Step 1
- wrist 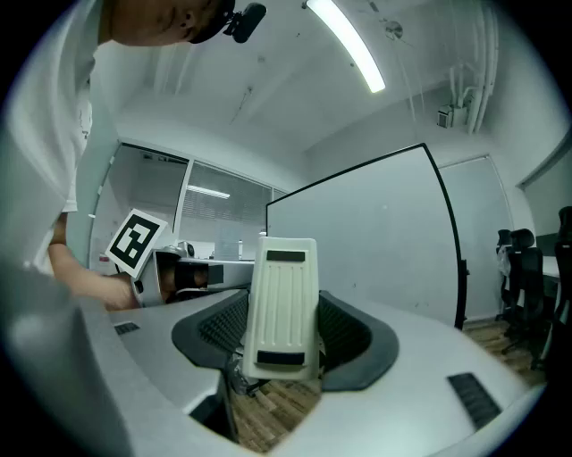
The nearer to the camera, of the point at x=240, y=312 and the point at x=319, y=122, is the point at x=240, y=312.
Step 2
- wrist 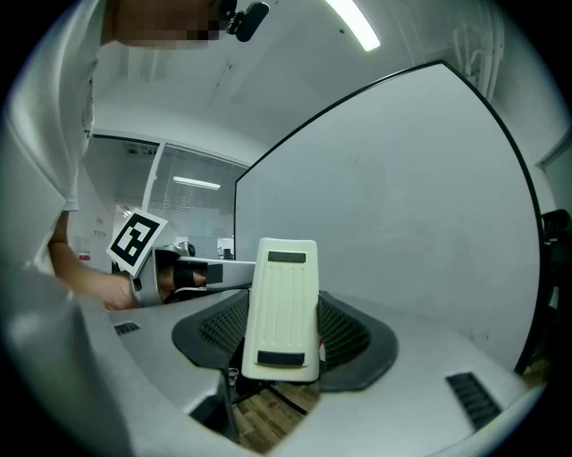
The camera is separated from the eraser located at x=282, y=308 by 9 cm.
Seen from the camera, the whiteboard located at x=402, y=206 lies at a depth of 25 cm.
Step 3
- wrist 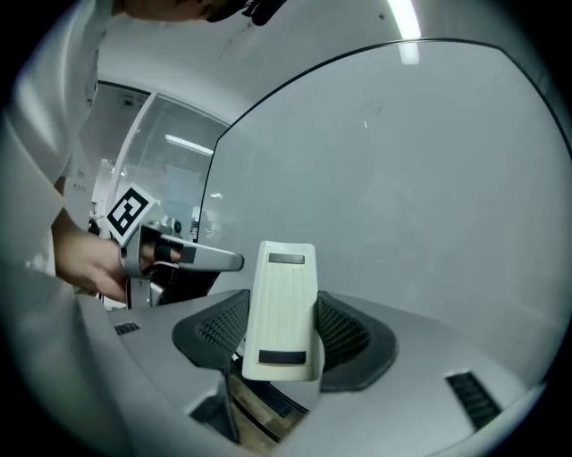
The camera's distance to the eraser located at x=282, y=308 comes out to 9 cm.
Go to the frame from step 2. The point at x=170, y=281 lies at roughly 11 cm from the camera.
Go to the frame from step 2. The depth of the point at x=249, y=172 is 77 cm.
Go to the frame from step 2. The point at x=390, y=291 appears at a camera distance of 25 cm.
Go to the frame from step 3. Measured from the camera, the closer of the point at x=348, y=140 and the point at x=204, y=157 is the point at x=348, y=140.
